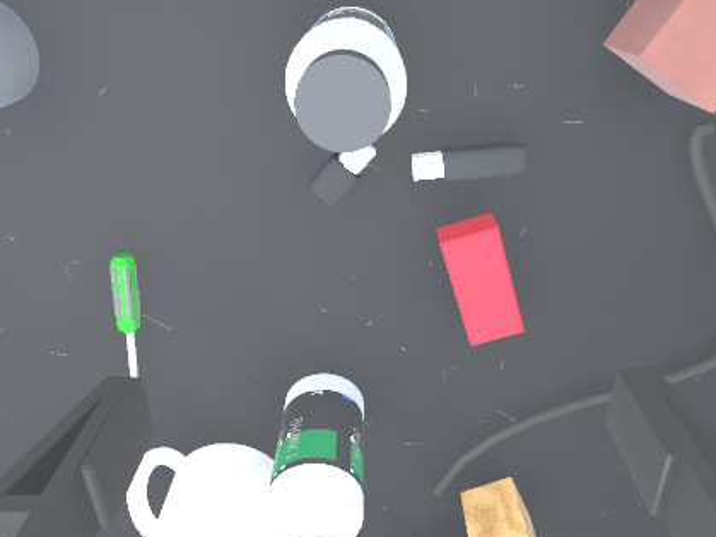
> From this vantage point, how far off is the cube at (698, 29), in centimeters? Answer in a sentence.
It's roughly 22.6 cm from the lens.
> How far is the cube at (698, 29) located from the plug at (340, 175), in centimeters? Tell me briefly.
~16.4 cm
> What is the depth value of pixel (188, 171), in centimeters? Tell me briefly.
Depth: 30.4 cm.
